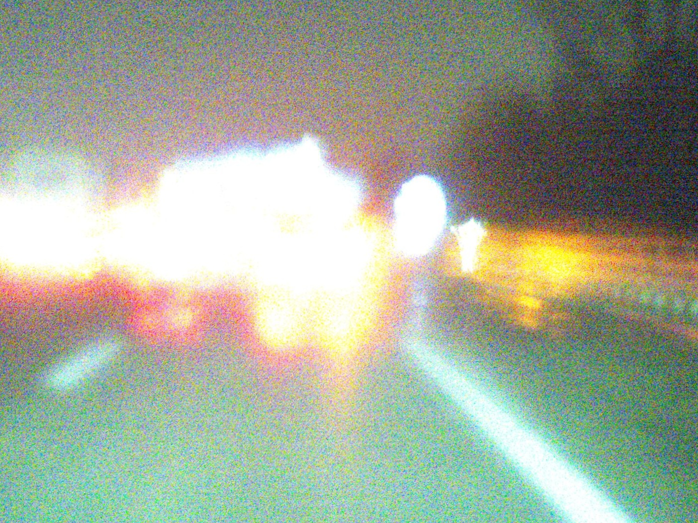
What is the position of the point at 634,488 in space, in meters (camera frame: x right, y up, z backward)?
(1.70, -1.35, -10.26)

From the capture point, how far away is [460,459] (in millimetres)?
11412

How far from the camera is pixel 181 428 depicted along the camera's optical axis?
12821mm

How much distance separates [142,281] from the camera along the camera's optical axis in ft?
168

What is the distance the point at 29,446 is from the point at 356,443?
7.59ft

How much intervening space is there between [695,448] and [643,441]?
1.30 feet

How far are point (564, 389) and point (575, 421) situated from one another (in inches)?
114

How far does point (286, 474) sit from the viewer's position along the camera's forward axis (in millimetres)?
10707

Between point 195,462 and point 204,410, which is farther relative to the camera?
point 204,410

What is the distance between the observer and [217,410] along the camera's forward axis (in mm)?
14226

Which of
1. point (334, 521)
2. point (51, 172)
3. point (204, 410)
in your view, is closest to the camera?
point (334, 521)

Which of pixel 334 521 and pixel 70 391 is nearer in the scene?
pixel 334 521

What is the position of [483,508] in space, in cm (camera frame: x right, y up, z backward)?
(73, -134, -937)

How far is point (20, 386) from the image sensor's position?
1613 centimetres

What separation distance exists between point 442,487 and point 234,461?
1584mm

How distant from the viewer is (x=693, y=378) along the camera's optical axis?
56.6 feet

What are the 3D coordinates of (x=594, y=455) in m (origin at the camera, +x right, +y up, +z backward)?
(1.59, -1.25, -11.17)

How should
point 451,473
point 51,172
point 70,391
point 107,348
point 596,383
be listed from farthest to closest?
1. point 51,172
2. point 107,348
3. point 596,383
4. point 70,391
5. point 451,473

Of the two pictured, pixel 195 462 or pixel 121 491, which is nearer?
pixel 121 491

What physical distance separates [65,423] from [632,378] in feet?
21.5

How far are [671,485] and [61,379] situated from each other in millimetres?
7726

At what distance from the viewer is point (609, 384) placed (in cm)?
1720

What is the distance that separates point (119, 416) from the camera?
46.4ft
